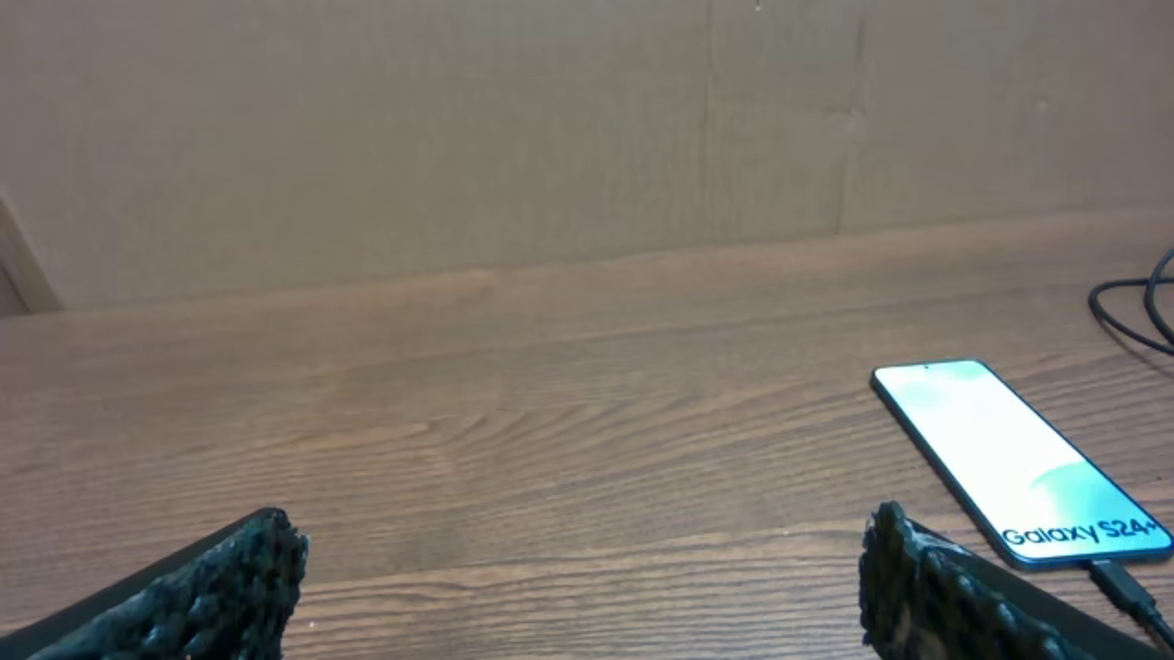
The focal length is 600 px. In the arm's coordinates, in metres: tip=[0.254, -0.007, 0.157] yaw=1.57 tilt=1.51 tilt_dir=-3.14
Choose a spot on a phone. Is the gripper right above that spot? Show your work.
Phone: at (1057, 516)
Where the gripper would land: below the picture
Gap right in the picture ≈ 0.219 m
Gap up in the picture ≈ 0.140 m
Picture right, in the arm's axes = (cos(yaw), sin(yaw)) = (cos(1.57), sin(1.57)) = (0.001, 1.000)
Picture up, in the arm's axes = (-sin(yaw), cos(yaw)) = (-1.000, 0.001)
Move = gap right × picture right + gap up × picture up = 0.219 × (0.001, 1.000) + 0.140 × (-1.000, 0.001) = (-0.140, 0.219) m
New position = tip + move = (0.254, -0.007) + (-0.140, 0.219) = (0.114, 0.212) m
Distance to move = √((-0.140)² + 0.219²) = 0.260 m
Lined up (within 0.02 m)? 0.260 ≥ 0.02, so no
